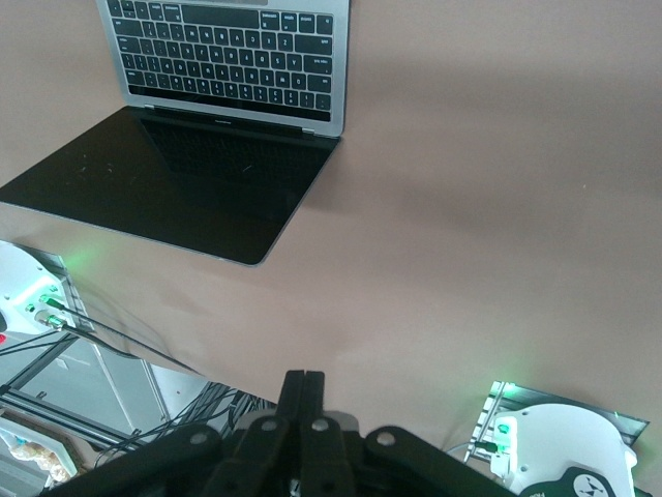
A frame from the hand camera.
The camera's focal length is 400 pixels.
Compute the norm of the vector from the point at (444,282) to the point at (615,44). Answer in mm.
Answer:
About 297 mm
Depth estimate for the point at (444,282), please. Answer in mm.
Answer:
About 516 mm
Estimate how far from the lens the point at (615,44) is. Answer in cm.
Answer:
About 32.9 cm
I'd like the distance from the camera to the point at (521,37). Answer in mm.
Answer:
About 348 mm
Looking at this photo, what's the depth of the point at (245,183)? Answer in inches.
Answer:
About 15.5 in
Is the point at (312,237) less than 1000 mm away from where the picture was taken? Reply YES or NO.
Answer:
YES
